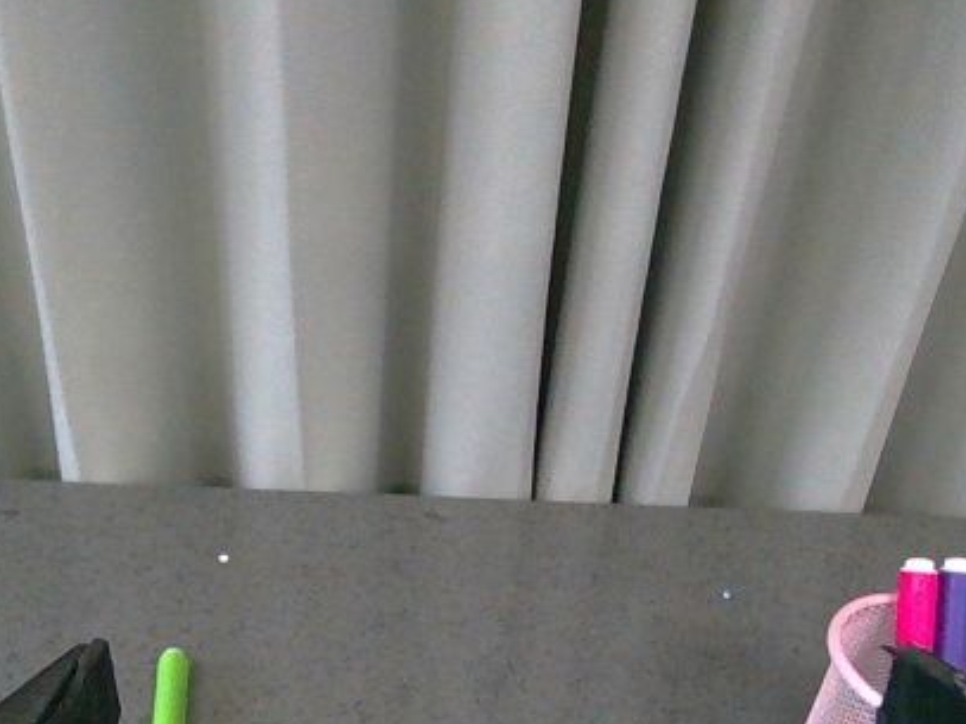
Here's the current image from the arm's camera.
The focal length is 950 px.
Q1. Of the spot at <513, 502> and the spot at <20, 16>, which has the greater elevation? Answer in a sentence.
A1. Of the spot at <513, 502> and the spot at <20, 16>, the spot at <20, 16> is higher.

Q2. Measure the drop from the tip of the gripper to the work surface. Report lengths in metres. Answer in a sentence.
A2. The tool tip's height over the work surface is 0.276 m.

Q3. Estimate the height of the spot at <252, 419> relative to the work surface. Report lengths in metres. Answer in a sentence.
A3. Relative to the work surface, the height of the spot at <252, 419> is 0.048 m.

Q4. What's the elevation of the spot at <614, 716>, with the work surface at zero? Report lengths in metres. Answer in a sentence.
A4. The spot at <614, 716> is 0.000 m above the work surface.

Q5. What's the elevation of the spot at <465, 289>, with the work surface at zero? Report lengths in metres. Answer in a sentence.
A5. Measured up from the work surface, the spot at <465, 289> is at 0.153 m.

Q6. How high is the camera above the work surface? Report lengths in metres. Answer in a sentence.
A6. The camera is 0.346 m above the work surface.

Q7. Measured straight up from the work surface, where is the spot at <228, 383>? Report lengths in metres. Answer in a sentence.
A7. Relative to the work surface, the height of the spot at <228, 383> is 0.066 m.

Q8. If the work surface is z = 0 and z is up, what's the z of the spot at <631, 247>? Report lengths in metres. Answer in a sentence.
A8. Relative to the work surface, the height of the spot at <631, 247> is 0.186 m.

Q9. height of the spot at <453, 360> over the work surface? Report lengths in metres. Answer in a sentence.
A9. Measured up from the work surface, the spot at <453, 360> is at 0.102 m.

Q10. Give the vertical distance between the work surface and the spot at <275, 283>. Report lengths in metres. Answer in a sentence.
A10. Relative to the work surface, the height of the spot at <275, 283> is 0.154 m.

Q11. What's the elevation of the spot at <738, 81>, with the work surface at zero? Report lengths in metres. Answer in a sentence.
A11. The spot at <738, 81> is 0.283 m above the work surface.

